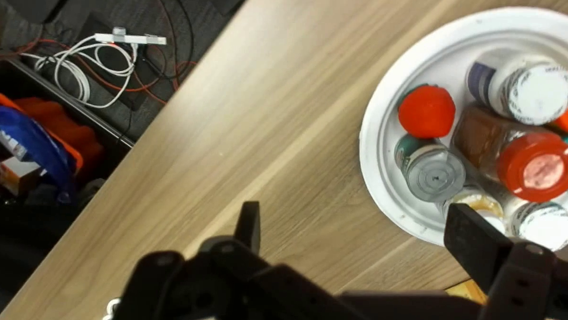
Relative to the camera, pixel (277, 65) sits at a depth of 13 in.
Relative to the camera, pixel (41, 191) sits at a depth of 52 in.
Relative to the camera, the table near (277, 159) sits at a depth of 14 in.
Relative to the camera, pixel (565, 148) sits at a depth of 9 in.
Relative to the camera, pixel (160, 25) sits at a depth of 55 in.
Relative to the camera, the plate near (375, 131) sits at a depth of 13 in.
